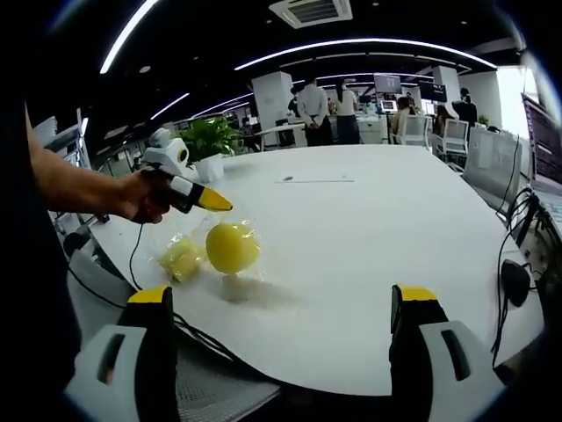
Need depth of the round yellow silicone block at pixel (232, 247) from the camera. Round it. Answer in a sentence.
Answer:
The round yellow silicone block at pixel (232, 247) has a depth from the camera of 25 centimetres.
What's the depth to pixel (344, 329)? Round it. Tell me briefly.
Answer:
The camera depth at pixel (344, 329) is 19 centimetres.
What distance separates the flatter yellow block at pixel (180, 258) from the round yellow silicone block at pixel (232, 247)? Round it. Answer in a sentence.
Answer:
In the real scene, the flatter yellow block at pixel (180, 258) and the round yellow silicone block at pixel (232, 247) are separated by 16 centimetres, point to point.
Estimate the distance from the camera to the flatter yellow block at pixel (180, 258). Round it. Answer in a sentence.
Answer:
The flatter yellow block at pixel (180, 258) appears at a camera distance of 33 centimetres.
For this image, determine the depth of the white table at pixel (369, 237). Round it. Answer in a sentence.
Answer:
The range from the camera to the white table at pixel (369, 237) is 33 centimetres.
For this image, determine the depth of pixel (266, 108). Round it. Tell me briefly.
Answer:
The camera is separated from pixel (266, 108) by 541 centimetres.
